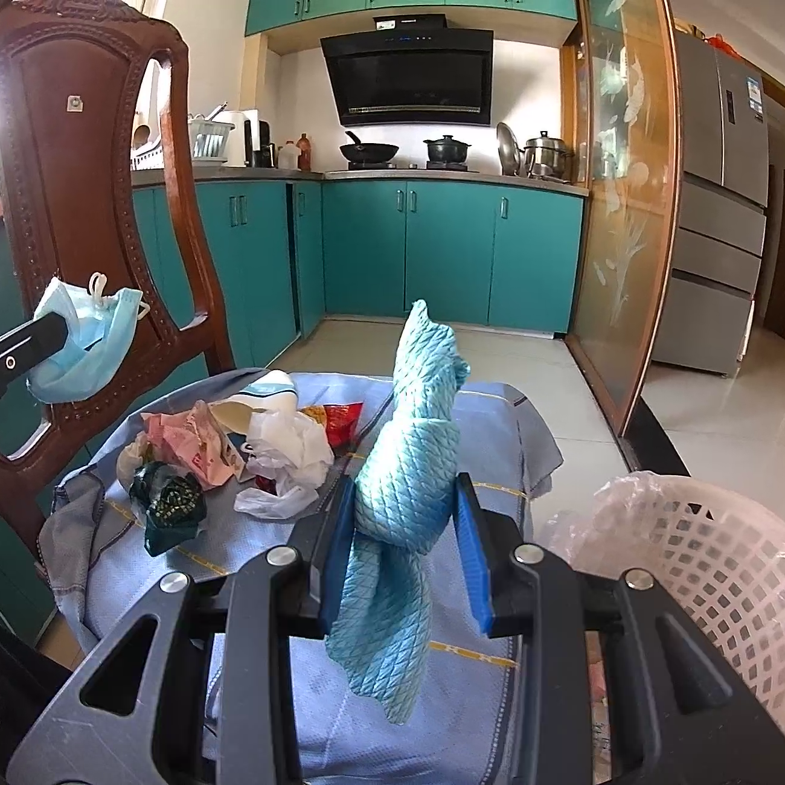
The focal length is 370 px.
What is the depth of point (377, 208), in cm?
159.6
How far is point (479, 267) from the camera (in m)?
1.67
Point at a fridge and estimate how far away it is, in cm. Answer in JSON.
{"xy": [699, 284], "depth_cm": 133.4}
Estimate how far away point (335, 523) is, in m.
0.09
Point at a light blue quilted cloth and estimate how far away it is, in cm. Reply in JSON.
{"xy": [404, 483], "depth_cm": 10.3}
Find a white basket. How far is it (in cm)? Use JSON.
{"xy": [209, 134], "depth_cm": 81.8}
